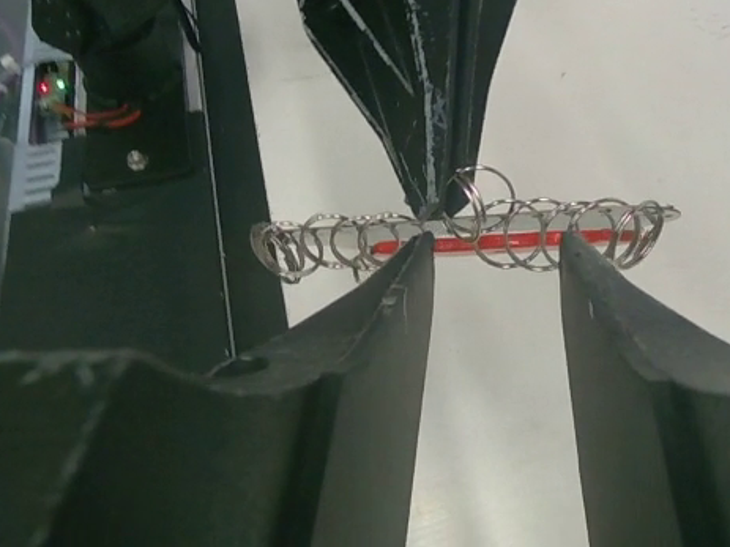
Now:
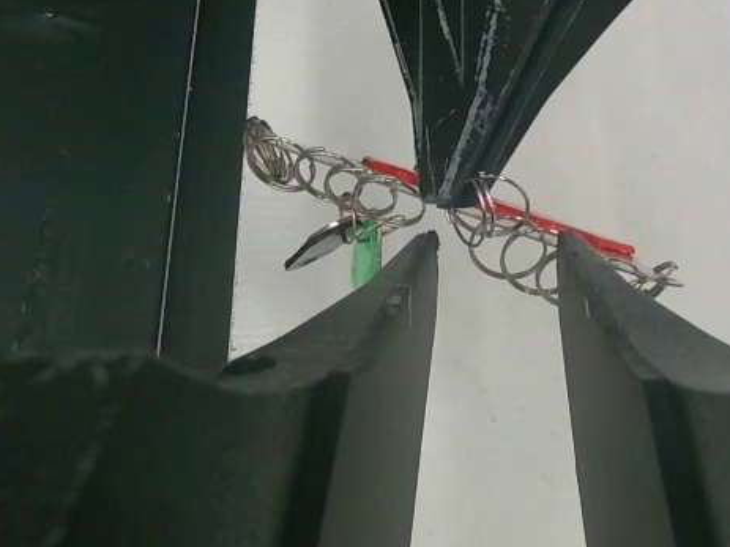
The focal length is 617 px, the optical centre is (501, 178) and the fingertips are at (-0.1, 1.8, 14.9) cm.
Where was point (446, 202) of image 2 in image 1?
[437, 207]
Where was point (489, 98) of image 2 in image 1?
[437, 92]
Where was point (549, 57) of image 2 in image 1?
[475, 43]
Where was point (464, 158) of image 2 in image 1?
[437, 156]
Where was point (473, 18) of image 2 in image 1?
[401, 32]
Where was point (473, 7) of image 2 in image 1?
[398, 24]
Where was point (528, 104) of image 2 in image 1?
[475, 91]
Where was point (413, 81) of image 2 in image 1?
[377, 119]
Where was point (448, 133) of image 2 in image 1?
[417, 143]
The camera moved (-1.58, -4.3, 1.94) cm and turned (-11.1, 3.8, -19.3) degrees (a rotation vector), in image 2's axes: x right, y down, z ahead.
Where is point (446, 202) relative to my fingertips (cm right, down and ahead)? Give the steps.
Match in image 1: (437, 207)
Lens distortion: small
With the camera's turn undone = (437, 207) rotated by (11.1, -3.8, 19.3) degrees = (409, 58)
Disparity in y = 58 - 202 = -144 px
Pixels from centre = 58 - 178 = -120 px
Depth = (focal length · move down - pixels from centre · move ahead) / disparity = (617 · (-4.3) - (-120) · 1.94) / (-144) = (-2653.1 - (-232.8)) / (-144) = -2420.3 / (-144) = 16.8 cm
Right of the camera = (x - centre x) · depth / focal length = (446 - 501) · 16.8 / 617 = -1.5 cm
Down from the camera = (y - centre y) · depth / focal length = (202 - 178) · 16.8 / 617 = 0.7 cm
From the fingertips = (right, down, depth) - fingertips = (-1.5, 0.7, 16.8) - (-0.1, 1.8, 14.9) = (-1.4, -1.1, 1.9) cm
If I closed now, would that point be between the fingertips? no
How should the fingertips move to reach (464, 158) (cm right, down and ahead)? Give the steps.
Match in image 1: (437, 156)
Lens distortion: small
With the camera's turn undone = (437, 156) rotated by (11.1, -3.8, 19.3) degrees = (425, 7)
Disparity in y = 7 - 158 = -151 px
Pixels from centre = 7 - 178 = -171 px
Depth = (focal length · move down - pixels from centre · move ahead) / disparity = (617 · (-4.3) - (-171) · 1.94) / (-151) = (-2653.1 - (-331.74)) / (-151) = -2321.36 / (-151) = 15.4 cm
Right of the camera = (x - centre x) · depth / focal length = (464 - 501) · 15.4 / 617 = -0.9 cm
Down from the camera = (y - centre y) · depth / focal length = (158 - 178) · 15.4 / 617 = -0.5 cm
From the fingertips = (right, down, depth) - fingertips = (-0.9, -0.5, 15.4) - (-0.1, 1.8, 14.9) = (-0.8, -2.3, 0.5) cm
If I closed now, would that point be between the fingertips? no
